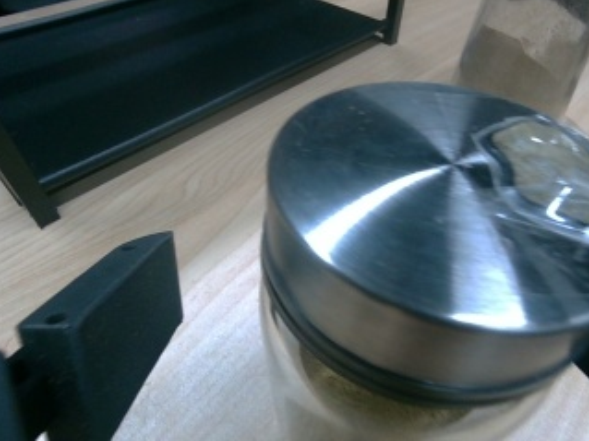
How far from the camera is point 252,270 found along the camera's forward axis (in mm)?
148

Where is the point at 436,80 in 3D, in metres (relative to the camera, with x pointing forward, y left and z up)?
(0.243, -0.089, 0.087)

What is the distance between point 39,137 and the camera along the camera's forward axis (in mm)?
183

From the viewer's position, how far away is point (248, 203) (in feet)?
0.56

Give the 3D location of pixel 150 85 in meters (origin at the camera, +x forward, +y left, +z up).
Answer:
(0.218, 0.076, 0.072)

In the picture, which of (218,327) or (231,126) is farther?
(231,126)

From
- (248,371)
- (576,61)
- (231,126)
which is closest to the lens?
(248,371)

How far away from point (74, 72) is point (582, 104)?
11.56 inches

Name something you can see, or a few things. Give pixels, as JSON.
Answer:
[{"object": "brushed-steel lid", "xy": [429, 220]}]

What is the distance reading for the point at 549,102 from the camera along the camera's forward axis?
16.3 cm

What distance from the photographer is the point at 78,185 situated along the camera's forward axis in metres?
0.18

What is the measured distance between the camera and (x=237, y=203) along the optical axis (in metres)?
0.17

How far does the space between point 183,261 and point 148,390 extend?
46mm

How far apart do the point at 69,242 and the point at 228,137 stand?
0.281 feet

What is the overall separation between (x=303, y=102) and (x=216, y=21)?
109 millimetres

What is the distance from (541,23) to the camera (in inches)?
5.68

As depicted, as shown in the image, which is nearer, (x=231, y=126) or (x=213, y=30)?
(x=231, y=126)

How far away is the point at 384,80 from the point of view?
243 mm
